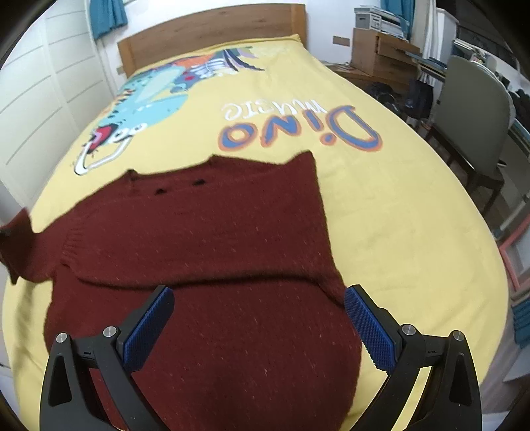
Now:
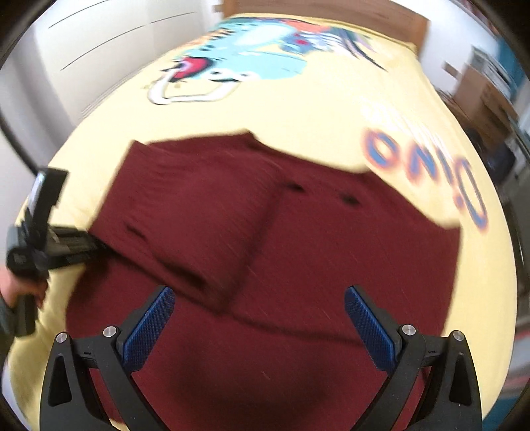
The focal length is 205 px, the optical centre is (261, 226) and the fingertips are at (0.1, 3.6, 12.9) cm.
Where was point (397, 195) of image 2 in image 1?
[242, 161]
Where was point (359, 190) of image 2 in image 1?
[207, 173]
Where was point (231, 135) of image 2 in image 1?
[120, 177]
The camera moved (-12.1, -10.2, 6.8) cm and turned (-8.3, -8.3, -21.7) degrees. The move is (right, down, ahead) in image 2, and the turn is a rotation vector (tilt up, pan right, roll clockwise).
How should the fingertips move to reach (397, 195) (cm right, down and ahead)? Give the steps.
In image 1: (242, 161)
Lens distortion: too large to triangulate
Depth by eye ≈ 22.6 cm
Right of the camera ≈ 18.0 cm
Down from the camera ≈ -4.1 cm
From the fingertips = (right, down, depth) - fingertips = (18.0, -4.1, 22.6) - (0.1, 3.6, 12.9) = (17.9, -7.7, 9.7) cm
Is that point where the fingertips would close? no
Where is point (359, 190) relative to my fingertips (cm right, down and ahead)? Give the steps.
In image 1: (207, 173)
Lens distortion: too large to triangulate
Depth by eye ≈ 23.6 cm
Right of the camera ≈ 12.4 cm
Down from the camera ≈ -4.6 cm
From the fingertips = (right, down, depth) - fingertips = (12.4, -4.6, 23.6) - (0.1, 3.6, 12.9) = (12.3, -8.2, 10.7) cm
Is that point where the fingertips would close? no
